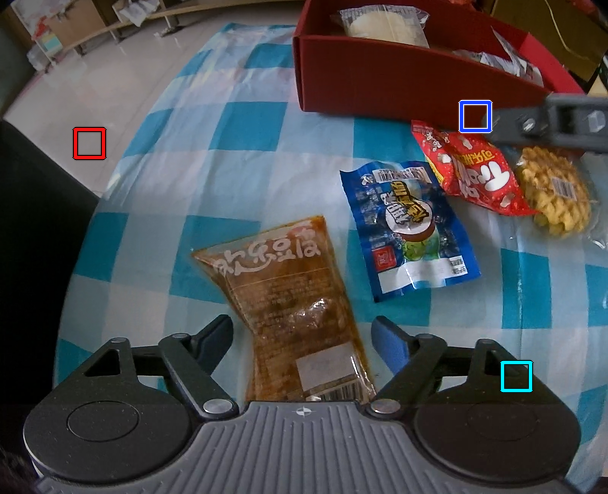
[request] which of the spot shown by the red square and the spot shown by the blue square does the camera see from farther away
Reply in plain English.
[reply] The farther one is the spot shown by the red square.
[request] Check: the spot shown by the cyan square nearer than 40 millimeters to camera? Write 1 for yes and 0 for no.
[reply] 0
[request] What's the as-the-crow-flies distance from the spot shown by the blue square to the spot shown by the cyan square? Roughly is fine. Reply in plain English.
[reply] Estimated: 198 millimeters.
